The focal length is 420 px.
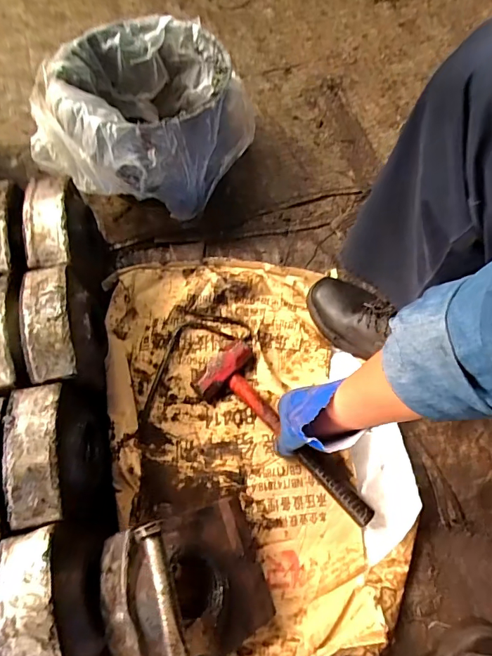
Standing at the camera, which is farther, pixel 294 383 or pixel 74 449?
pixel 294 383

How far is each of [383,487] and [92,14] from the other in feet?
4.16

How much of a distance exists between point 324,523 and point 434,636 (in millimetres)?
195

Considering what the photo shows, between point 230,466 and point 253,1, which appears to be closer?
point 230,466

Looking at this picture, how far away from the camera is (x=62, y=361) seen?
0.53m

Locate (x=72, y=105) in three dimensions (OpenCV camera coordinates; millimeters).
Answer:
(-271, -348, 665)

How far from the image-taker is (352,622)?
21.82 inches

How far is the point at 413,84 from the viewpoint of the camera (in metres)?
0.91

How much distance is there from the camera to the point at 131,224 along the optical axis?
0.80 metres

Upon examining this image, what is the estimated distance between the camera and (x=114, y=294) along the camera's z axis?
2.311 feet

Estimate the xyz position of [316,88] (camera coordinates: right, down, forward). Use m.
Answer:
(0.153, -0.521, 0.921)

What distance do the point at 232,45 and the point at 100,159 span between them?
1.659 ft

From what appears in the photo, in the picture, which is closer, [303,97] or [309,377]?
[309,377]

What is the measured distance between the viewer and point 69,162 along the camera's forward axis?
2.285ft

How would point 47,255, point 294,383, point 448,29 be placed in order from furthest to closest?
1. point 448,29
2. point 294,383
3. point 47,255

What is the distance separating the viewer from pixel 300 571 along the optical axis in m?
0.59

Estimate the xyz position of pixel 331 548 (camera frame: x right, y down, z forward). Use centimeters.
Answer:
(12.3, 31.6, 60.9)

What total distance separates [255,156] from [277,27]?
36.2 centimetres

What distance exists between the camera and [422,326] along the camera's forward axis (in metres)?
0.34

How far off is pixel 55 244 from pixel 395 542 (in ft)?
2.10

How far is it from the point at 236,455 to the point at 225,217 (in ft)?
1.46

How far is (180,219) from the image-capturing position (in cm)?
80.0

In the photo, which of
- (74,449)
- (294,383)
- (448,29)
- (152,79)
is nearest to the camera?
(74,449)
